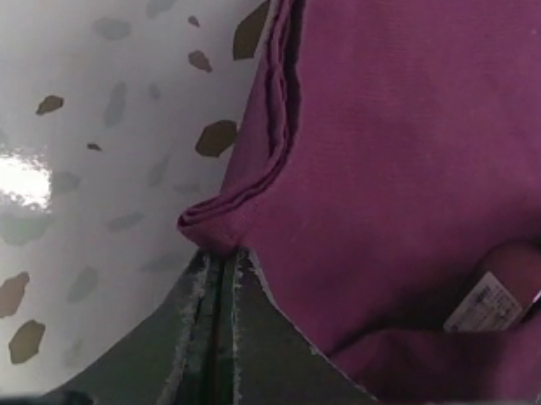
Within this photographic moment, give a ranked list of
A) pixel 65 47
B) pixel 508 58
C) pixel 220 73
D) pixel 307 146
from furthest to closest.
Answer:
pixel 508 58 > pixel 307 146 > pixel 220 73 > pixel 65 47

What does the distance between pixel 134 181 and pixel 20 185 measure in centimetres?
4.3

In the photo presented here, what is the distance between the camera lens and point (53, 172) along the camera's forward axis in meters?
0.252

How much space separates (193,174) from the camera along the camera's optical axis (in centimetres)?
27.5

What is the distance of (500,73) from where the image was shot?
1.022ft

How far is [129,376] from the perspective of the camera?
8.1 centimetres

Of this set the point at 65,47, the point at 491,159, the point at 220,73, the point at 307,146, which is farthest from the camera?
the point at 491,159

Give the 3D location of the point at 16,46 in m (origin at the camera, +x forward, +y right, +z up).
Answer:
(0.228, -0.087, 0.054)

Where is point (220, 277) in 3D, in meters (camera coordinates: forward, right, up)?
(0.126, -0.009, -0.013)

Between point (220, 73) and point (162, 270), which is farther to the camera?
point (162, 270)

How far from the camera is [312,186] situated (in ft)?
0.969

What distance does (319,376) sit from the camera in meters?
0.082

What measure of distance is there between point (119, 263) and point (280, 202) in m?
0.072

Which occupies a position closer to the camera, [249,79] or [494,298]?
[249,79]

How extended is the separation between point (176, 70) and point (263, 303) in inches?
6.41

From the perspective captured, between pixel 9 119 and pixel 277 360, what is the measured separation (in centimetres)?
18.3

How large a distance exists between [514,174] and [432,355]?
0.101 meters

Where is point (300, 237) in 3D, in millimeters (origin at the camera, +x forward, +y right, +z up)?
(302, 13, -15)

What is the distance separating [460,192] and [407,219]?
31 millimetres

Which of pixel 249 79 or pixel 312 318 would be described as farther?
pixel 312 318

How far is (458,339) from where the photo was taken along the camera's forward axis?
31.2 centimetres

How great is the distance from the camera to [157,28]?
0.244m

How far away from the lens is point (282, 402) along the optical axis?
0.075 m
